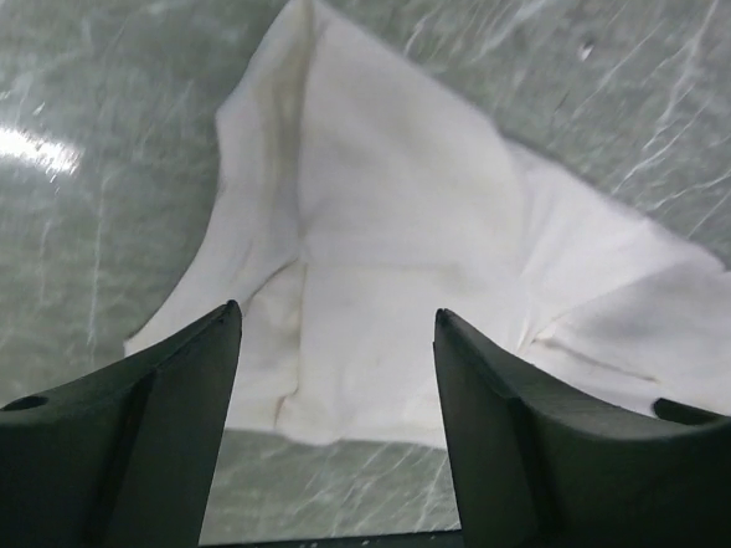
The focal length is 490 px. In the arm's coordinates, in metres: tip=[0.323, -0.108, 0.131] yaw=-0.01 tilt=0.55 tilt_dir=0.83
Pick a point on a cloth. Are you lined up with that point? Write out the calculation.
Cloth: pixel (375, 206)
Going straight down, the gripper lands at: (256, 193)
Error right in the image ≈ 0.067 m
Error up in the image ≈ -0.016 m
Image right, in the arm's axes = (cos(yaw), sin(yaw)) = (cos(-0.01), sin(-0.01)) = (1.000, -0.010)
Image up, in the arm's axes = (-sin(yaw), cos(yaw)) = (0.010, 1.000)
Move = error right × image right + error up × image up = 0.067 × (1.000, -0.010) + (-0.016) × (0.010, 1.000) = (0.067, -0.017) m
New position = tip + move = (0.323, -0.108) + (0.067, -0.017) = (0.390, -0.125) m
Distance to move = √(0.067² + (-0.017)²) = 0.069 m
Lined up (within 0.02 m)? 0.069 ≥ 0.02, so no
